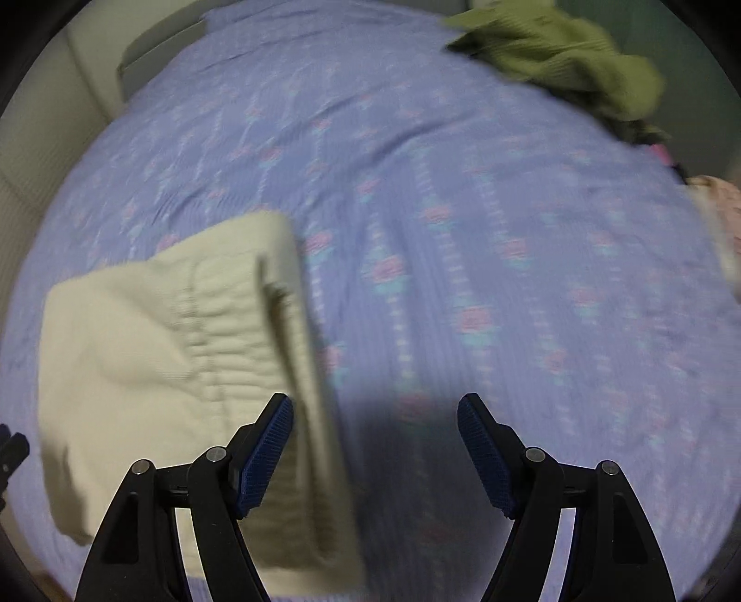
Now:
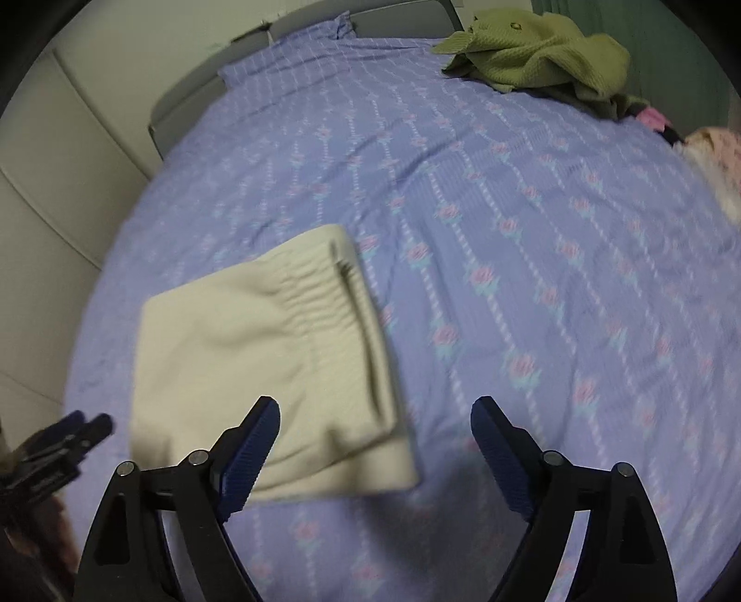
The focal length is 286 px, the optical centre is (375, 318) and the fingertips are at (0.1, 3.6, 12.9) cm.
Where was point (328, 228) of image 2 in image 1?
[264, 219]
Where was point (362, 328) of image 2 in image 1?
[292, 380]
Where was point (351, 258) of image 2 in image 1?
[290, 272]
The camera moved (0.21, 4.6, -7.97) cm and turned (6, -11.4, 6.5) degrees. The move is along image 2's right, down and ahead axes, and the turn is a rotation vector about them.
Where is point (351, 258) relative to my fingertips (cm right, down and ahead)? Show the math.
In image 1: (290, 272)
Lens distortion: small
Corrected for the turn = (290, 272) rotated by (-6, 11.4, -6.5) degrees = (347, 310)
Parallax in y = 310 - 258 = 52 px
Pixels from centre = 310 - 318 = -8 px
Depth = (focal length * move down - pixels from centre * move ahead) / parallax = (286 * 4.6 - (-8) * (-7.97)) / 52 = (1315.6 - 63.76) / 52 = 1251.84 / 52 = 24.1 cm
Right of the camera ≈ -2.0 cm
Down from the camera ≈ -5.3 cm
Offset = (right, down, depth) - fingertips = (-2.0, -5.3, 24.1) - (0.1, 3.6, 12.9) = (-2.1, -8.9, 11.2) cm
Is that point where the fingertips would close? no
